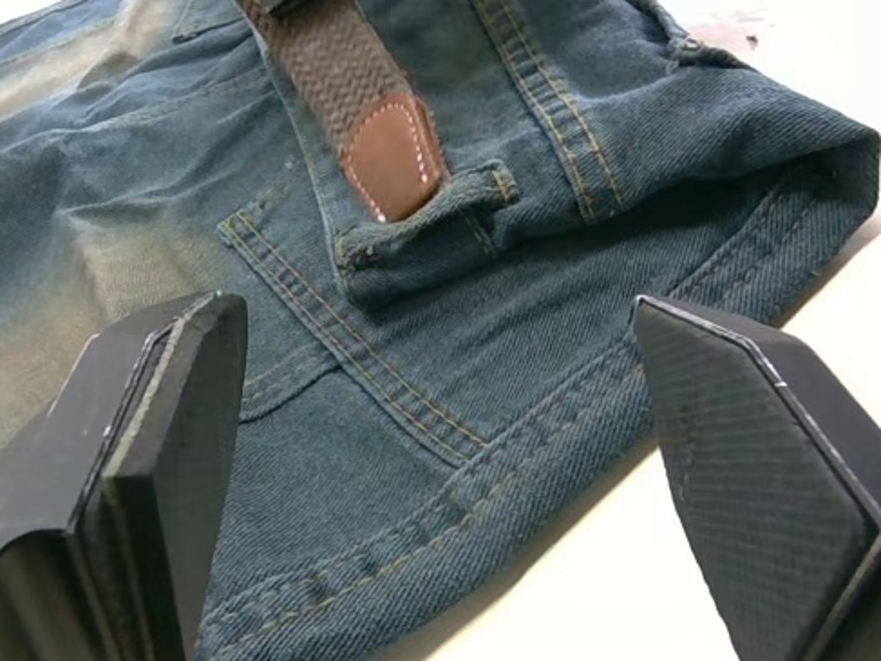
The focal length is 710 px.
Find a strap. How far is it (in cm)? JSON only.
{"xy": [328, 49], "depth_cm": 24.5}
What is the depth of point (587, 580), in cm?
13.7
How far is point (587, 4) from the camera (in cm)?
23.3
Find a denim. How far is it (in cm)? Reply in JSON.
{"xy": [107, 154], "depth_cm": 31.0}
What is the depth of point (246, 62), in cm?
33.1
